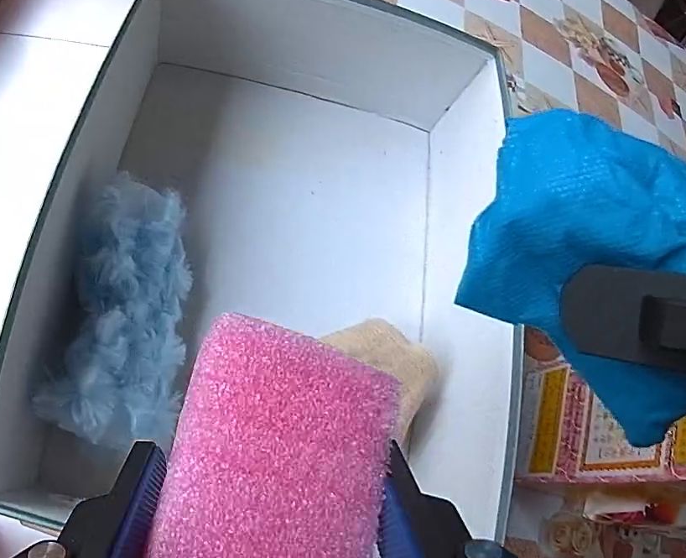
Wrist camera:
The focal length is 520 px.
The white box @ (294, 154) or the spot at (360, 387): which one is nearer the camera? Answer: The spot at (360, 387)
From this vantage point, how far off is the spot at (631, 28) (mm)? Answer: 553 mm
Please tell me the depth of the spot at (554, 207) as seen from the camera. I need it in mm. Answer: 99 mm
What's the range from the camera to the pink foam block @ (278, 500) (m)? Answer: 0.086 m
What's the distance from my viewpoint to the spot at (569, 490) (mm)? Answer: 313 mm
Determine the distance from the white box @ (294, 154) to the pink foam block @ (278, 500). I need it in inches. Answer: 10.3 in
